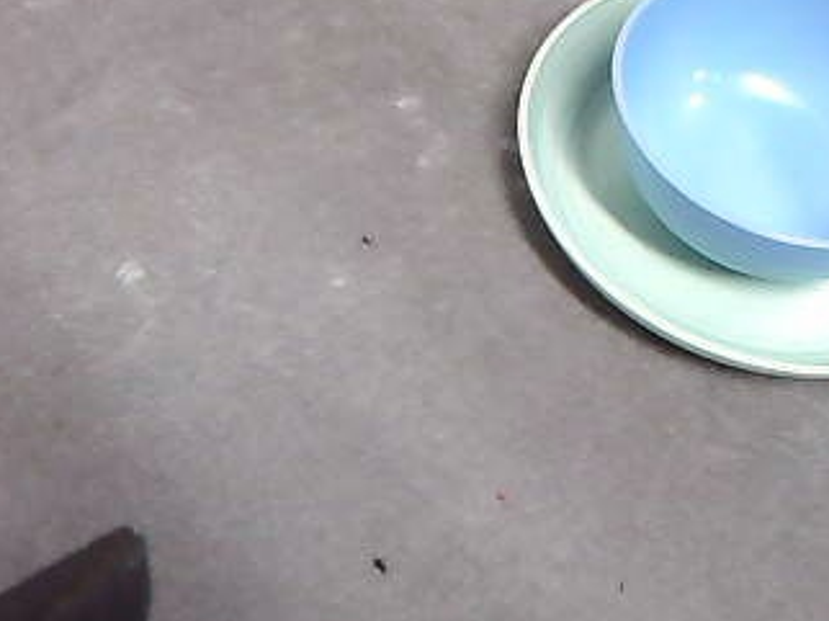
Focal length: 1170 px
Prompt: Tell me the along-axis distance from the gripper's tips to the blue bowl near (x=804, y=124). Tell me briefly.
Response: 36.1 centimetres.

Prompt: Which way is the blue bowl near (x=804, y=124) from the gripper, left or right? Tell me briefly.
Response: Easy: right.

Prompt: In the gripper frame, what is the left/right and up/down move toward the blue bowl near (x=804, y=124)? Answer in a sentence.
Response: Move the gripper 8.8 centimetres to the right and 3.8 centimetres down.

